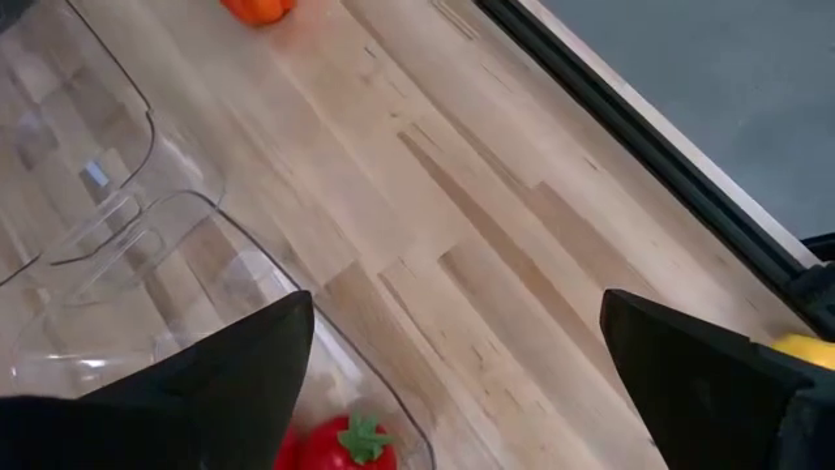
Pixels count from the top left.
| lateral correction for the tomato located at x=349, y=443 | left |
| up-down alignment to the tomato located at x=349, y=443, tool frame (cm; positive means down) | 16.9 |
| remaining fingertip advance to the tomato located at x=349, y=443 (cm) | 11.6 |
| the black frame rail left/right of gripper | right |
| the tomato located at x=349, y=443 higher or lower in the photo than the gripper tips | lower |
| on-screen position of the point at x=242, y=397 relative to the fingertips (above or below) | below |
